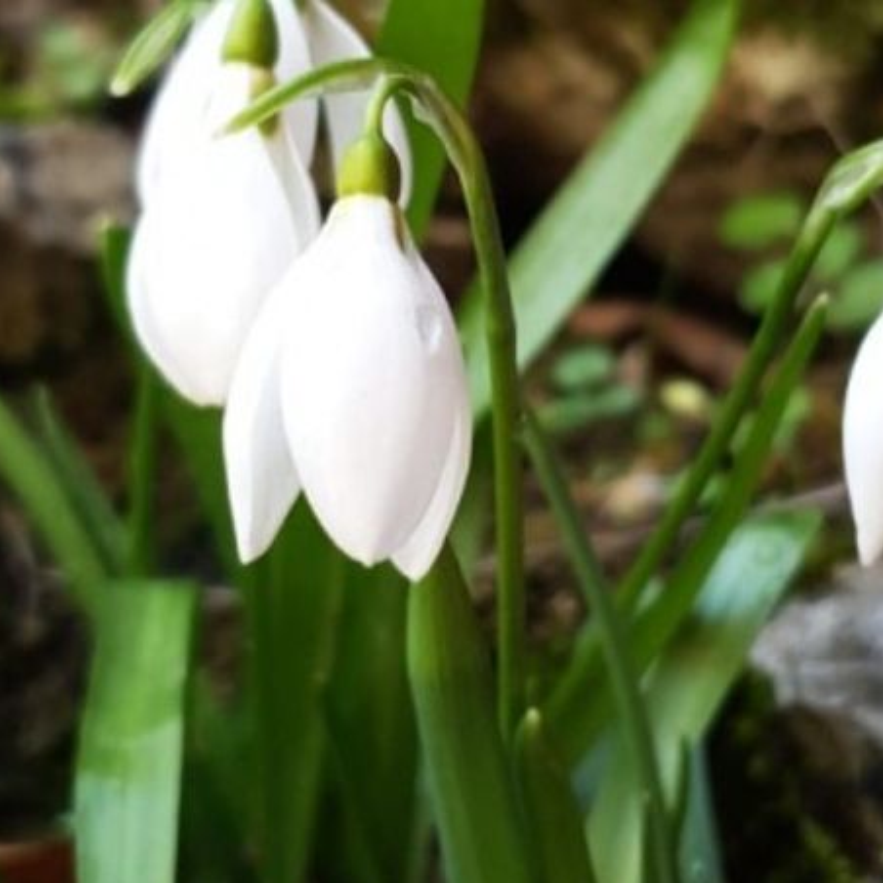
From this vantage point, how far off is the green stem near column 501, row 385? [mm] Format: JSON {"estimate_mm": 187}
